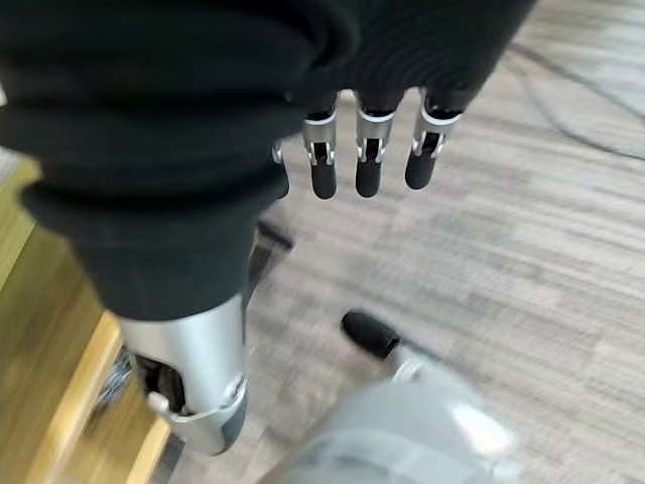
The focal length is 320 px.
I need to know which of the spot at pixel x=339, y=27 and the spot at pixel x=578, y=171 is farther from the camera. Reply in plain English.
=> I think the spot at pixel x=578, y=171.
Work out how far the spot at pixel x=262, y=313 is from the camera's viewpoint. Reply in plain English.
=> Around 67 centimetres.
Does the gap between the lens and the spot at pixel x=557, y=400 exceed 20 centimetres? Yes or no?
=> yes
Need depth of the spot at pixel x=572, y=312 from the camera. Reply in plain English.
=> Looks like 53 centimetres.
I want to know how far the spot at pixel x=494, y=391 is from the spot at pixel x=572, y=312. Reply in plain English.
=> My estimate is 19 centimetres.
